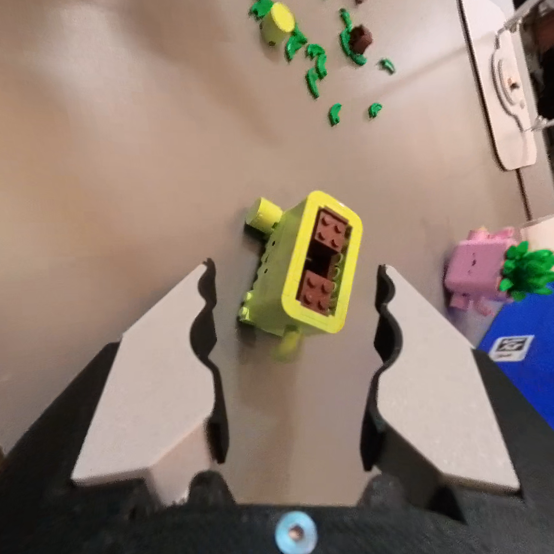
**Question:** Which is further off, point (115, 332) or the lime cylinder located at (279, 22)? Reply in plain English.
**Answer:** It would be the lime cylinder located at (279, 22).

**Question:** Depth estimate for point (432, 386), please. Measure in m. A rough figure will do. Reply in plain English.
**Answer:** 0.07 m from the camera.

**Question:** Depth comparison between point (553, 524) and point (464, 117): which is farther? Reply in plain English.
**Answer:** Point (464, 117) sits farther back.

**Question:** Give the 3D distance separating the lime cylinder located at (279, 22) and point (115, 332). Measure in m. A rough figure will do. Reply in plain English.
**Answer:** Just about 0.19 m.

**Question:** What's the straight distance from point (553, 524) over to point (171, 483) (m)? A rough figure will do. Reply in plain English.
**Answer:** Around 0.07 m, point to point.

